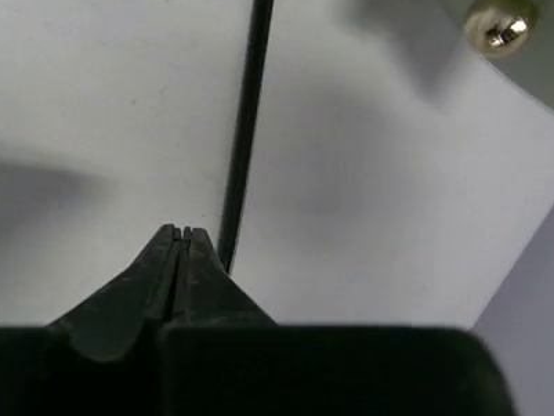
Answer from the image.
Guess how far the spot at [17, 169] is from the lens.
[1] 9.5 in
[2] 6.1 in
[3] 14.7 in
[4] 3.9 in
2
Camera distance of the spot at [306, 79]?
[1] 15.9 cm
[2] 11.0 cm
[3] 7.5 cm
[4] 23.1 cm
4
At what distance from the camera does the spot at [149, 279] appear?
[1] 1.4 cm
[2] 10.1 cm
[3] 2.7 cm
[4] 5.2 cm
2
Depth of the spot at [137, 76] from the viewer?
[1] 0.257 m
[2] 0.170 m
2
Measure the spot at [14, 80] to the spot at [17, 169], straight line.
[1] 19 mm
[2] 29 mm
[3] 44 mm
2
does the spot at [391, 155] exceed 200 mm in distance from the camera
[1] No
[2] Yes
2
